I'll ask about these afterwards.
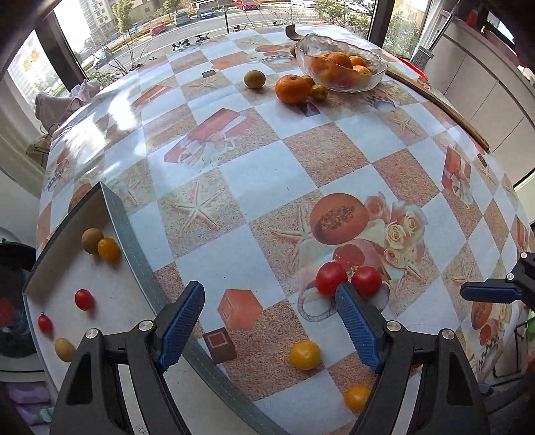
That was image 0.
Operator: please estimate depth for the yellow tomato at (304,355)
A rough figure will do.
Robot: 11 cm
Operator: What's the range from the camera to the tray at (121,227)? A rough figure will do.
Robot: 14 cm
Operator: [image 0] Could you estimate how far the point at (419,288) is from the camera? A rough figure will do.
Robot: 14 cm
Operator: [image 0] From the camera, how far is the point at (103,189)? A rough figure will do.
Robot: 14 cm
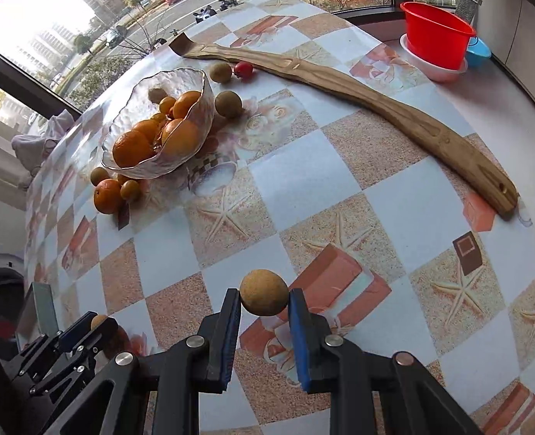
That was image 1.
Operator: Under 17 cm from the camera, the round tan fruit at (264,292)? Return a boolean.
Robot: True
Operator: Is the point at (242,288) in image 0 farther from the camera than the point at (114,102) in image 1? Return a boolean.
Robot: False
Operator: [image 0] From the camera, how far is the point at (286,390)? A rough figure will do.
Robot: 12 cm
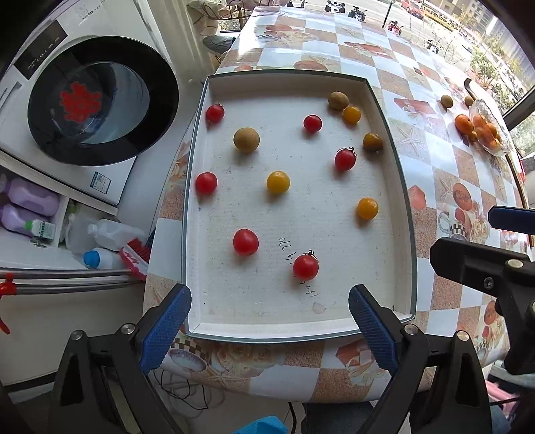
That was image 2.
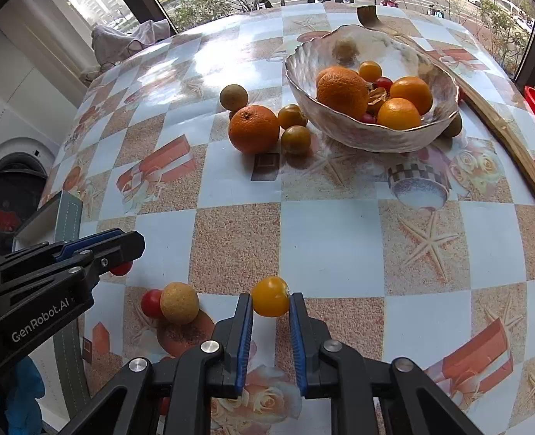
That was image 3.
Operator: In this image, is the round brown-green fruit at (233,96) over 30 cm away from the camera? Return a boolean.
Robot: False
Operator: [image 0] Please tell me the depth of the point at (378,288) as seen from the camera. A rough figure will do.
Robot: 12 cm
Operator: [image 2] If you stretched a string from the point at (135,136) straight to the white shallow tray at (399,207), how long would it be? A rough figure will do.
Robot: 72 cm
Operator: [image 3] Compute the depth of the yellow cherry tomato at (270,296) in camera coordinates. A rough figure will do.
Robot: 12 cm
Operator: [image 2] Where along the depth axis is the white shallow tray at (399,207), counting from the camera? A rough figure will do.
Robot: 18 cm
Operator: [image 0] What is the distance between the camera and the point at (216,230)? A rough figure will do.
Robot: 16 cm
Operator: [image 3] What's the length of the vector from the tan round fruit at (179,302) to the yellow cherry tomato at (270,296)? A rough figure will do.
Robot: 6 cm
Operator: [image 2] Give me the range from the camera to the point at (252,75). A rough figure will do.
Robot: 20 cm
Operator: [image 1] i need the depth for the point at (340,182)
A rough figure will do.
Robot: 16 cm
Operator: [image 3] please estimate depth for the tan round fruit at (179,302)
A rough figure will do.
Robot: 13 cm
